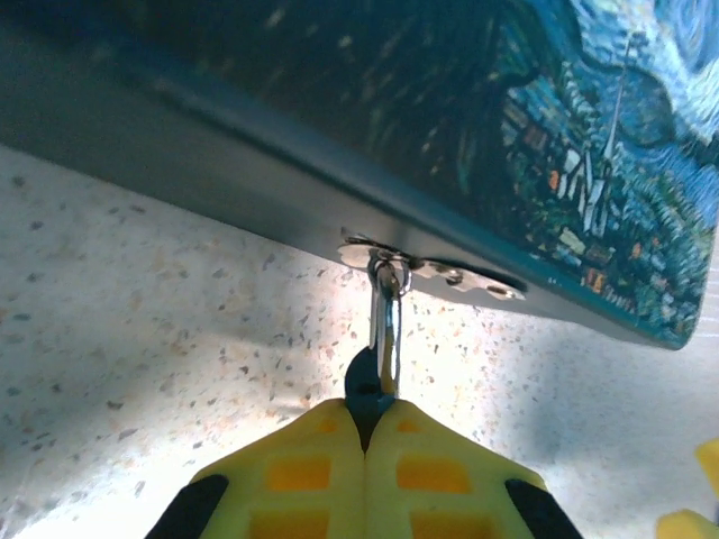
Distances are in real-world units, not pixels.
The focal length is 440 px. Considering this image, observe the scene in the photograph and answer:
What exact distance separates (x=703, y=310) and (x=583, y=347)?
0.240 m

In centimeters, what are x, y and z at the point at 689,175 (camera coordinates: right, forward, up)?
(7.6, 10.0, 2.2)

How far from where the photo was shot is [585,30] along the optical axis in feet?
0.228

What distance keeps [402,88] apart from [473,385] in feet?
0.505

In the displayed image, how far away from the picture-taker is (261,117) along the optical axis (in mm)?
42

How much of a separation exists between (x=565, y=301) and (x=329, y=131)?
55 millimetres

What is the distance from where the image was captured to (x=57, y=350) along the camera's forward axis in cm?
8.9

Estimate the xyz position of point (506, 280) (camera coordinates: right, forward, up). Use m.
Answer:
(0.024, 0.072, -0.002)

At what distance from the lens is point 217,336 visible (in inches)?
4.35

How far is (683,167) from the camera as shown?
0.097 metres

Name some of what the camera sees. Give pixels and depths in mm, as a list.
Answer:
- hasp [433, 268]: 85 mm

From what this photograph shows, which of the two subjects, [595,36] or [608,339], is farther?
[608,339]

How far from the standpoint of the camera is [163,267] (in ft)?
0.332

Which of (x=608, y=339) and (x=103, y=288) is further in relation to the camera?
(x=608, y=339)

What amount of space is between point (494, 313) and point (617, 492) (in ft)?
0.685

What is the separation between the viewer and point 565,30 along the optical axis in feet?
0.218

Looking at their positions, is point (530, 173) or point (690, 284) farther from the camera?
point (690, 284)

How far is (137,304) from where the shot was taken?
0.098 metres
